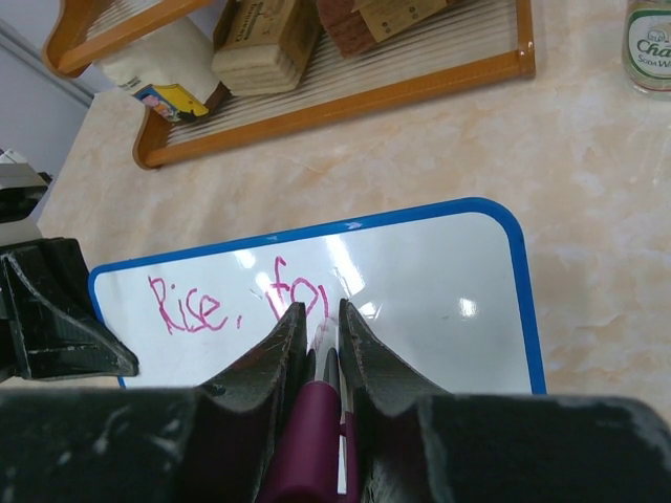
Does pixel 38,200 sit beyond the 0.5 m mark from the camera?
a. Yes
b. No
b

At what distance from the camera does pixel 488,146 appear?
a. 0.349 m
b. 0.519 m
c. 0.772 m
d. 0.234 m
a

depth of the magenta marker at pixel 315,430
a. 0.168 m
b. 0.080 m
b

